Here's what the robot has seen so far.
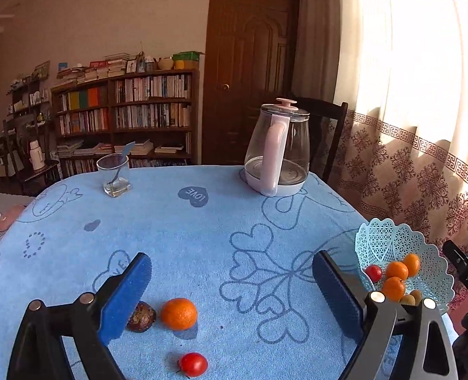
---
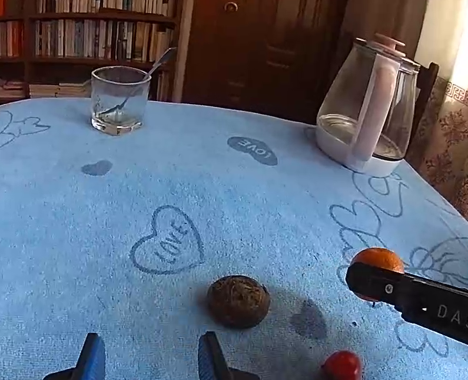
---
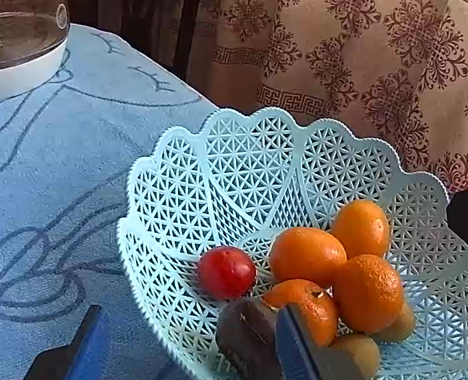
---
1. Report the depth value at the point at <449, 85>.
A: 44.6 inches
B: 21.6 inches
B
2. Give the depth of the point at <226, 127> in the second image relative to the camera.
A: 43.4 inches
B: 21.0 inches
B
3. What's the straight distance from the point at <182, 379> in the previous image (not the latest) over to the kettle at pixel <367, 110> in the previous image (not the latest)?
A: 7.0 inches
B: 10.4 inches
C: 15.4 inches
C
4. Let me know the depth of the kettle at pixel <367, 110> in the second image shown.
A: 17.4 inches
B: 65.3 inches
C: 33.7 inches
A
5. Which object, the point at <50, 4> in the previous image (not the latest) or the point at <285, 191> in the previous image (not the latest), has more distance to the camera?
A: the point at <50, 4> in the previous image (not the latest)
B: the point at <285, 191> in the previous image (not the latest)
A
